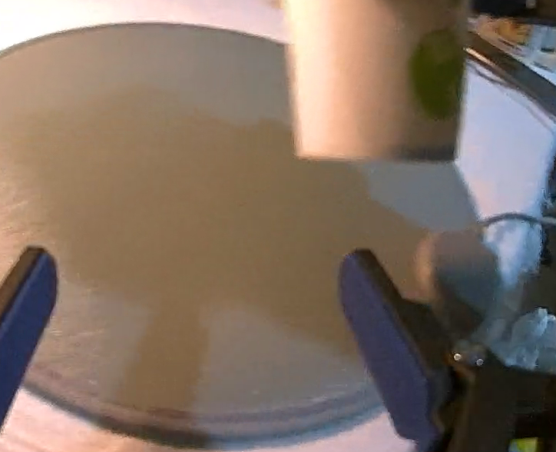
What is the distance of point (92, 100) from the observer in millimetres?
240

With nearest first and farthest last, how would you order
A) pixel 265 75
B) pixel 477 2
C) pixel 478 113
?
pixel 477 2, pixel 265 75, pixel 478 113

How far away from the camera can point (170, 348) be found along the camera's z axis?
15.2 centimetres

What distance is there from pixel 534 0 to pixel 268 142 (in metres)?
0.156

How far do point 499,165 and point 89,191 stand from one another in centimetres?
27.9

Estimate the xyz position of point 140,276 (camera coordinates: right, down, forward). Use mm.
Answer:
(-50, 19, 168)

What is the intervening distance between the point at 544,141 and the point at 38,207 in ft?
1.304

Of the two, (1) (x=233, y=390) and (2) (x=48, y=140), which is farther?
(2) (x=48, y=140)

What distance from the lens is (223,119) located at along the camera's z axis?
259 mm

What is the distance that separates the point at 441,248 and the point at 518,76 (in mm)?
355

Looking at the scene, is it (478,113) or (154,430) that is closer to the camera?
(154,430)

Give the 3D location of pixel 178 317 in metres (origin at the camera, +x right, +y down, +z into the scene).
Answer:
(-0.034, 0.033, 0.161)

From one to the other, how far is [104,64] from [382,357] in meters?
0.255

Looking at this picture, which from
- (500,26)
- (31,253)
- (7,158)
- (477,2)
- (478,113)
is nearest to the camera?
(31,253)

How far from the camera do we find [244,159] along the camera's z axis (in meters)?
0.237

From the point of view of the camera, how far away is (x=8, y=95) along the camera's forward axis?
0.727ft

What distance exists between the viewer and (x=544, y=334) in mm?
611

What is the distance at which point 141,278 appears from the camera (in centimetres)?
16.8

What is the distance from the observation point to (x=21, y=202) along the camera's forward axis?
0.174 metres

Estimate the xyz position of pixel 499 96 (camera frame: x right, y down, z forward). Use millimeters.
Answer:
(223, -115, 416)

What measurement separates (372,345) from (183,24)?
0.322 m

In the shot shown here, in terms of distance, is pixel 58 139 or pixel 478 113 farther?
pixel 478 113

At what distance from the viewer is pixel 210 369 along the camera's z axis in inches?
5.96
